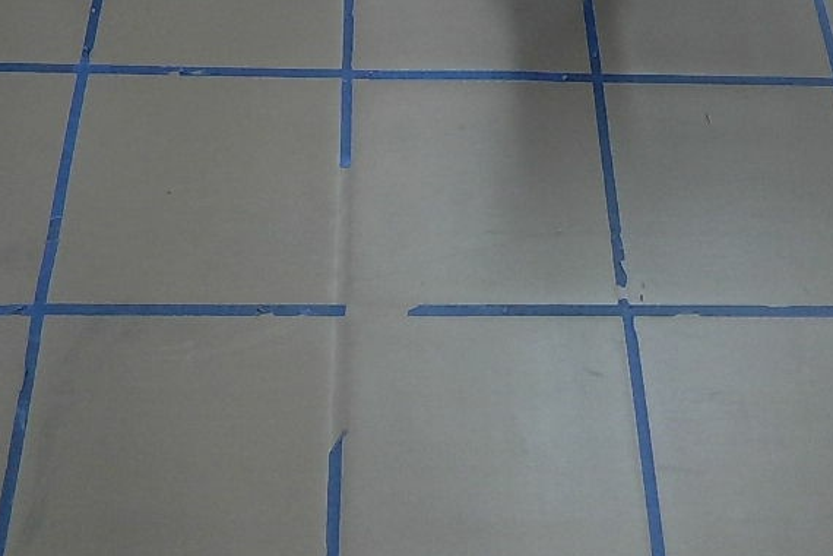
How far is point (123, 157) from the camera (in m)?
0.913
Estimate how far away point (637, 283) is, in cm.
87.5
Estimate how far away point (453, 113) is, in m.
0.953
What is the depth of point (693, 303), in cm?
87.0
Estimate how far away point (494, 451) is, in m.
0.801
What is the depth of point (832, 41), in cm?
102.3
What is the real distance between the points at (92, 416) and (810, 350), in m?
0.590
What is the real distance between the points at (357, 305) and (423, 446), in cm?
13.1
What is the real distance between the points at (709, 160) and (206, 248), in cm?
46.1
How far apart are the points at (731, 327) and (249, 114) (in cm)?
46.7
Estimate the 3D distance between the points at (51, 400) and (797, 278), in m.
0.629
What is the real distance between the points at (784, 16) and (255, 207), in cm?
56.5
